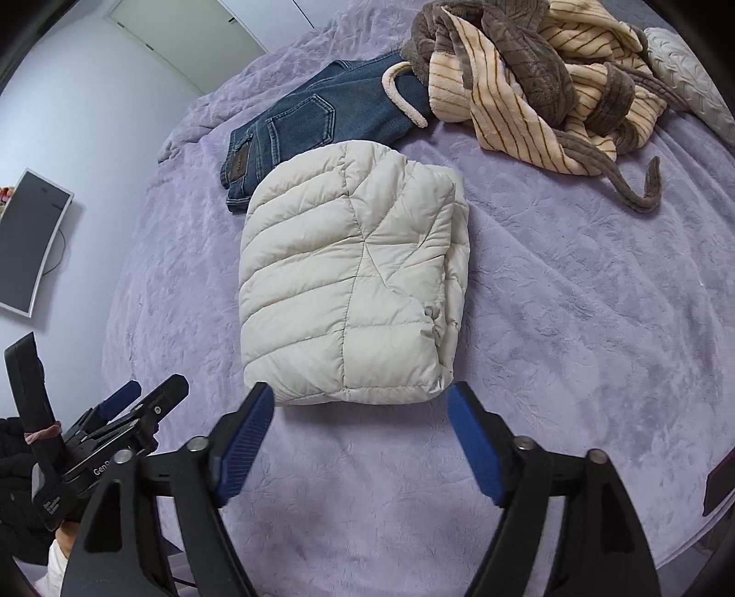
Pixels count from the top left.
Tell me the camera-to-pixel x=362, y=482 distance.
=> 10.0 inches
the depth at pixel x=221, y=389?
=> 14.8 inches
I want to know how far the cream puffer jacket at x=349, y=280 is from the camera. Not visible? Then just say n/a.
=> 9.5 inches
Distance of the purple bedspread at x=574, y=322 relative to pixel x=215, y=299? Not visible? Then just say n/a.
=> 19.9 inches
